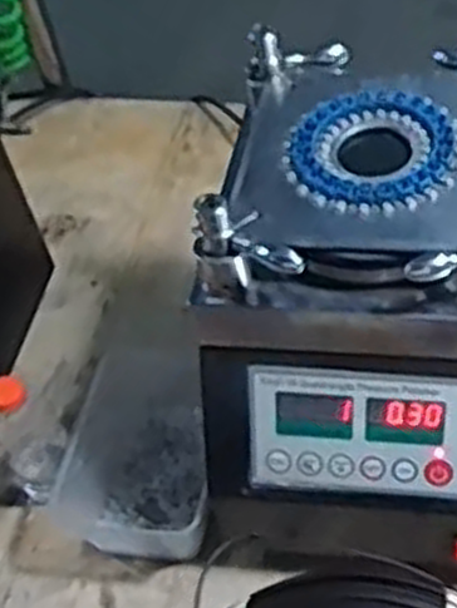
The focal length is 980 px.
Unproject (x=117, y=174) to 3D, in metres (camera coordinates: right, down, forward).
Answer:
(-0.114, -0.133, 1.090)

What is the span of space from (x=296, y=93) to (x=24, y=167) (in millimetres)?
536

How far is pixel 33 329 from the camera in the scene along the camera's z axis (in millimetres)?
958

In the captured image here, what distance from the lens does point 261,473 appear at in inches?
26.67

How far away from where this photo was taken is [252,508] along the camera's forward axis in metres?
0.774

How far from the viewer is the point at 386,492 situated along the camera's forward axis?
658 millimetres

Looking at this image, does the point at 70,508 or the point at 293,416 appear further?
the point at 70,508

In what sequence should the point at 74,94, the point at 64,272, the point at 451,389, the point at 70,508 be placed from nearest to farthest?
the point at 451,389, the point at 70,508, the point at 64,272, the point at 74,94

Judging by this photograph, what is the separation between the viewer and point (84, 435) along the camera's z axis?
834 millimetres

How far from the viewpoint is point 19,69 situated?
120.0 cm

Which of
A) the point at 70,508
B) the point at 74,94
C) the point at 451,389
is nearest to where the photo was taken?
the point at 451,389

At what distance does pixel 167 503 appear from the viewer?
2.660 feet

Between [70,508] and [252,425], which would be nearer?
[252,425]

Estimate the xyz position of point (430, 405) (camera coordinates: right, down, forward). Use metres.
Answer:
(0.133, 0.067, 0.636)

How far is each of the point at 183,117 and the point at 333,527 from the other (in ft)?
1.855

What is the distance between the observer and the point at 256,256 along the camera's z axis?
1.988 feet

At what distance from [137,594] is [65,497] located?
113mm

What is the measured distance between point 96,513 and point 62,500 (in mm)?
32

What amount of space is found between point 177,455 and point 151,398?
0.057 metres

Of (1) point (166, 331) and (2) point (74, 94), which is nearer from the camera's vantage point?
(1) point (166, 331)

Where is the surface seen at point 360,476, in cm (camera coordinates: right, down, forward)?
(9.0, 11.9, 66.0)

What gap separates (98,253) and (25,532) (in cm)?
33.4

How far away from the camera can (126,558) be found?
0.782 metres
